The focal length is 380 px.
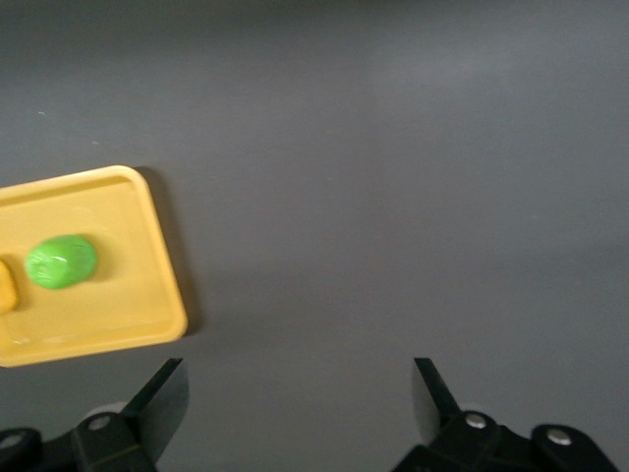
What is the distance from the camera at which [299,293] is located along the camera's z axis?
1.867 ft

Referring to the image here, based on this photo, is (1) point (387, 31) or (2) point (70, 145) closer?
(1) point (387, 31)

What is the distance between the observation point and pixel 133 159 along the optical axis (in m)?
0.532

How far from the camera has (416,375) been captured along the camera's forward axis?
13.8cm

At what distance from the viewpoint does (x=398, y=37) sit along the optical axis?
48.5 cm

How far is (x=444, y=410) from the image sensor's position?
4.44 inches

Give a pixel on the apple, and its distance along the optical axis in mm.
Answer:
(60,260), 504 mm

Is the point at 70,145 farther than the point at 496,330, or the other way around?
the point at 496,330

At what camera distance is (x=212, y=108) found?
0.513 meters

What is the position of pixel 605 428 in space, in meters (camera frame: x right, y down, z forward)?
(0.462, 0.305, 0.604)

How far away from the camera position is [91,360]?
1.995ft

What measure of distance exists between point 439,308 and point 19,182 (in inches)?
25.26

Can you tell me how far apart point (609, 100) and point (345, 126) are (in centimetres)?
34.7

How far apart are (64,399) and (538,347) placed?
2.517 feet

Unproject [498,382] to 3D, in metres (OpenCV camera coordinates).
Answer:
(0.285, 0.227, 0.592)

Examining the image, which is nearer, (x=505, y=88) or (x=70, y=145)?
(x=505, y=88)

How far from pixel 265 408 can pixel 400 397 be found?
0.218 metres

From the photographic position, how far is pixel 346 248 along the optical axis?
0.551m
